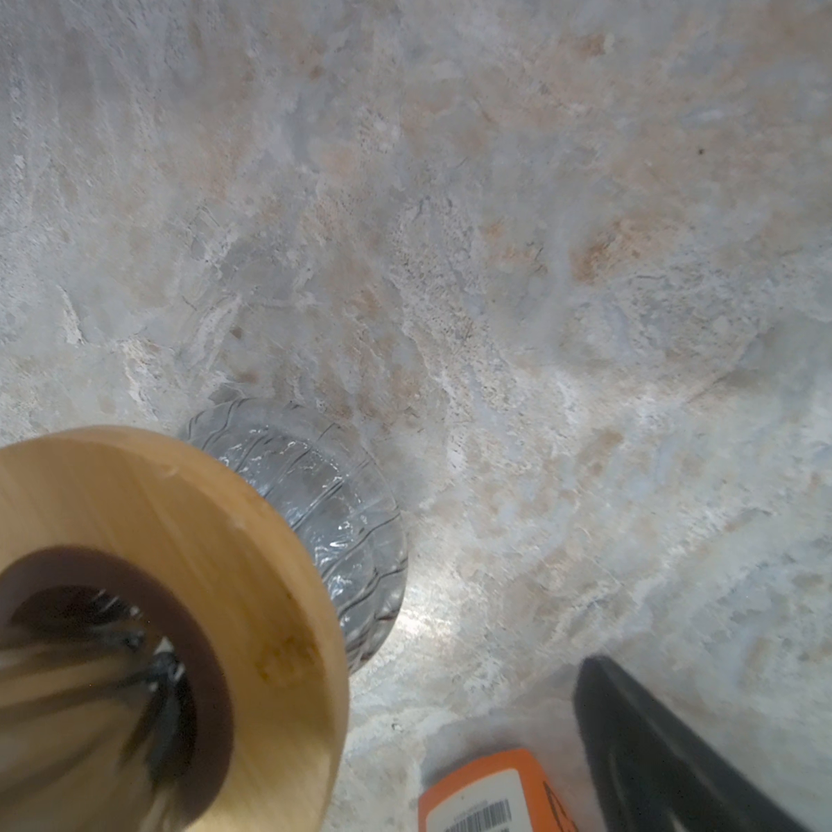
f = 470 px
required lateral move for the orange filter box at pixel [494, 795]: right
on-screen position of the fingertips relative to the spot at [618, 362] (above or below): below
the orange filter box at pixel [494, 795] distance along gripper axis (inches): 1.3
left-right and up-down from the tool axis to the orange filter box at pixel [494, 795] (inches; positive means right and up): [2.0, -4.3]
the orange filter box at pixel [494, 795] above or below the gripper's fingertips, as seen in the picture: below
